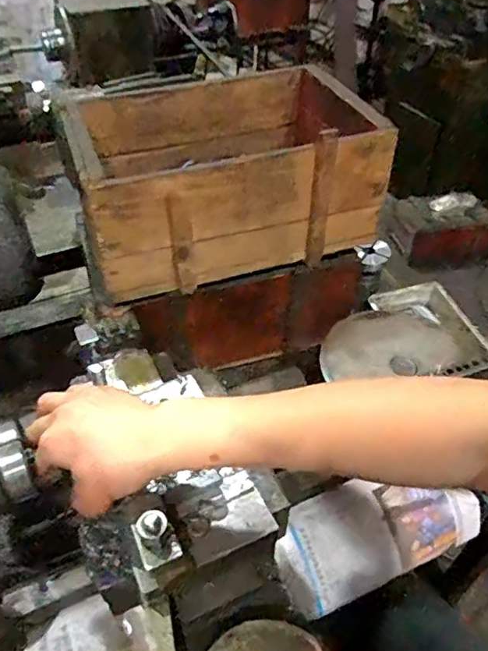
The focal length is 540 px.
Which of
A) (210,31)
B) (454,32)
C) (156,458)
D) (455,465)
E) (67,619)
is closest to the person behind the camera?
(455,465)

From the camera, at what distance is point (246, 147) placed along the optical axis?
2.660 ft

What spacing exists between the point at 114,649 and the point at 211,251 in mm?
428

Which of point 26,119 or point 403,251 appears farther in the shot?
point 403,251

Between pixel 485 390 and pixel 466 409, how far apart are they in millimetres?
17

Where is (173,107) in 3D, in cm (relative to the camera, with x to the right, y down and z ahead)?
(-9.7, -29.9, 74.8)

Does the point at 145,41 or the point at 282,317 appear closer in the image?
the point at 282,317

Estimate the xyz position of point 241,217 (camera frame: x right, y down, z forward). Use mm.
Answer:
(-3, -124, 620)

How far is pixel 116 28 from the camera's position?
1.167 meters

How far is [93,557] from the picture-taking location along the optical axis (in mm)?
449

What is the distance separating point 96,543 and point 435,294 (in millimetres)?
655

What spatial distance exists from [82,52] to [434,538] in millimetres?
1175

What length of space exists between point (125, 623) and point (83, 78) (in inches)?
44.87

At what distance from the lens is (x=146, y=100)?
729 millimetres

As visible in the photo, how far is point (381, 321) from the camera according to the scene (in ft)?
2.205

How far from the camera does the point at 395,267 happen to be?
7.940 ft

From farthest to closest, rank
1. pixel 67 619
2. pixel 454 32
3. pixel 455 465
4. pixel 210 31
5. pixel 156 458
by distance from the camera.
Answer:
pixel 454 32 > pixel 210 31 > pixel 67 619 > pixel 156 458 > pixel 455 465

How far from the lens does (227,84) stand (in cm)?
75.3

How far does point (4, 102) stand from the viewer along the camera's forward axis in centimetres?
108.5

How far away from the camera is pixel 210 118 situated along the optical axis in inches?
30.44

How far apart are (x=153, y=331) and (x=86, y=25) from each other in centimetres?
79.6

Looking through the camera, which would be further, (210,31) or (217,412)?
(210,31)

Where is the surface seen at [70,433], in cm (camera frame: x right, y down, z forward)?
(-12.0, 7.4, 36.8)
